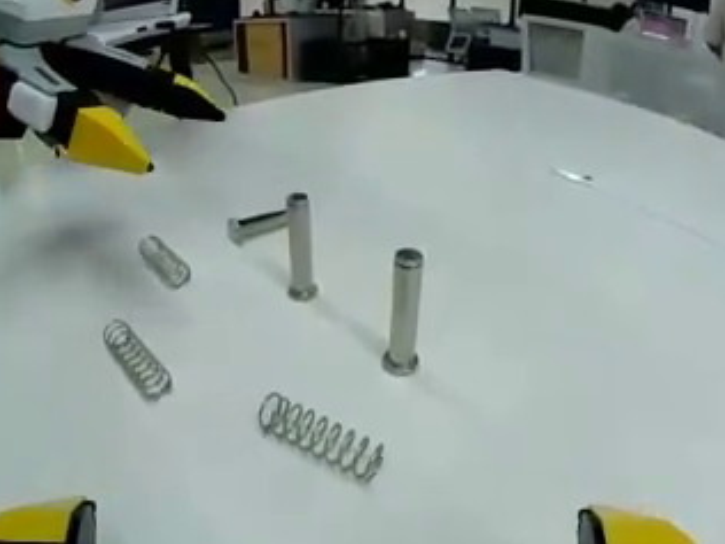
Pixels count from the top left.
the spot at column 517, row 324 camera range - 25.1 cm.
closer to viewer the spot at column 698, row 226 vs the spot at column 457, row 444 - The spot at column 457, row 444.
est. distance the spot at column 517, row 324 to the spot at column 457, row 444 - 9.0 cm.
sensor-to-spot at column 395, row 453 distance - 18.0 cm.
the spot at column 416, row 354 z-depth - 22.6 cm.
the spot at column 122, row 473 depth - 16.3 cm.
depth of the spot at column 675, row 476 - 16.2 cm.
